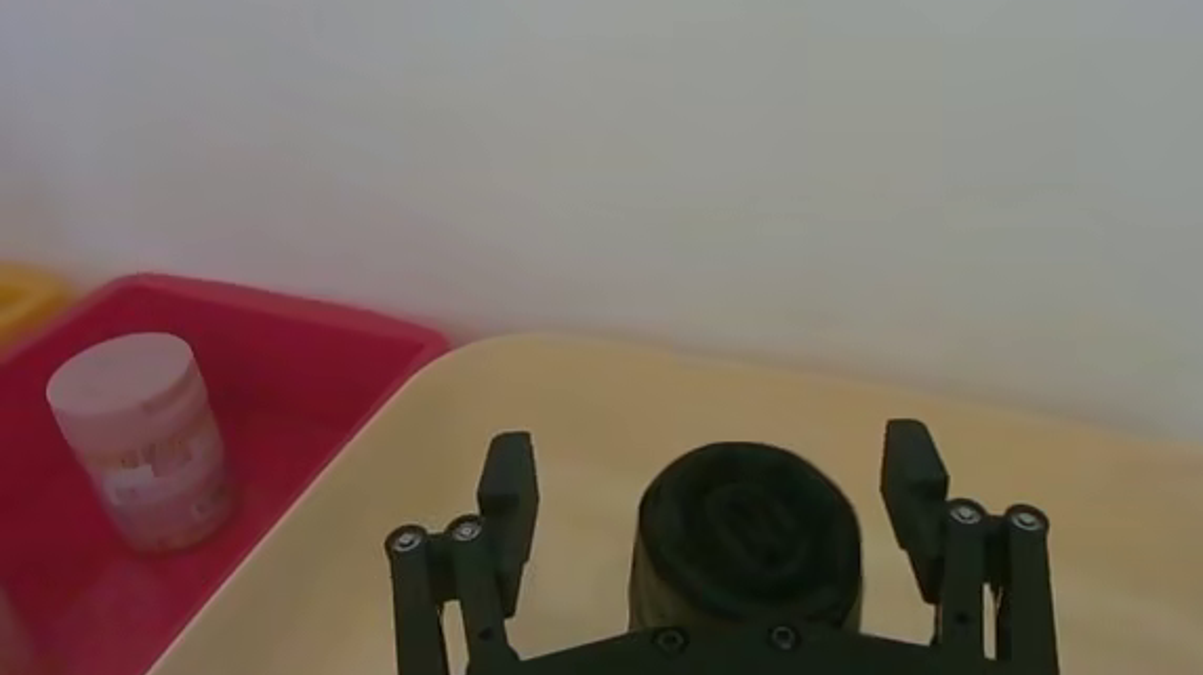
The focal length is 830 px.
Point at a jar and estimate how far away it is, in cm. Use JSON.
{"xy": [139, 442], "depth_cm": 31.0}
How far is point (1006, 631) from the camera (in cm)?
13.0
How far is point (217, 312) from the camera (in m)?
0.385
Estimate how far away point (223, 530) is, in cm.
35.0
